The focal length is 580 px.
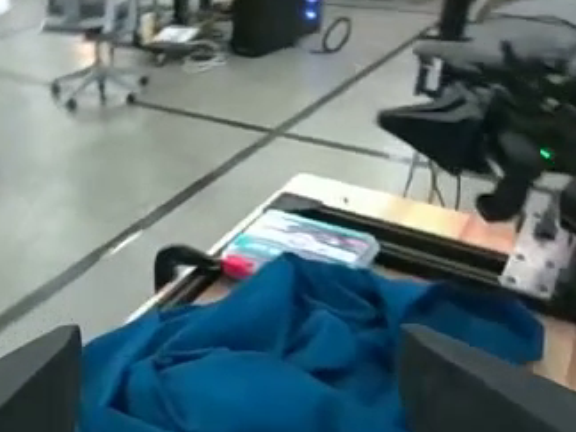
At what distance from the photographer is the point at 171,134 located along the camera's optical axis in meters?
3.372

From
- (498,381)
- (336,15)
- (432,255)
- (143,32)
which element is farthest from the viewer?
(336,15)

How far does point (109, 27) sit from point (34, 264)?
77.94 inches

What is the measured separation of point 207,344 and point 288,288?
103mm

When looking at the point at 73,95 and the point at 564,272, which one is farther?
the point at 73,95

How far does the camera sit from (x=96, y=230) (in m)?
2.412

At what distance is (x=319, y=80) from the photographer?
4.233 m

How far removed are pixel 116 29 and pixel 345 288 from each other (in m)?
3.565

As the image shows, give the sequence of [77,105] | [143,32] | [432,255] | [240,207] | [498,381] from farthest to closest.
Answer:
[143,32] → [77,105] → [240,207] → [432,255] → [498,381]

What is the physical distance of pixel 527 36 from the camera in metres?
0.490

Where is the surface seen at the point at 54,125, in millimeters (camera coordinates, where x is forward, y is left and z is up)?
(3455, 1467, 573)

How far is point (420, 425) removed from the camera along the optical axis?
0.328 feet

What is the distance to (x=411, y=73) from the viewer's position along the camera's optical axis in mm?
4360

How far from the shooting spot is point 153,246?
2320 millimetres

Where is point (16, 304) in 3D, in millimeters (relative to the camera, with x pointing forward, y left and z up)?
(1933, 975, -319)

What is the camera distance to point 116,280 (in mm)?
2104

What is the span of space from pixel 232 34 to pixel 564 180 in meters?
4.437

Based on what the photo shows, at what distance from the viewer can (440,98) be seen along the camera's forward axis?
523 mm

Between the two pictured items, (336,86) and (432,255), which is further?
(336,86)

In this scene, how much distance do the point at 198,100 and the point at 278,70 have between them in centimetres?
81.6

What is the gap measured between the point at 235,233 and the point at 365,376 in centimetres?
31.4

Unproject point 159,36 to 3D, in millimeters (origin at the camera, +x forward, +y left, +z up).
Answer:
(4577, 1043, 1438)
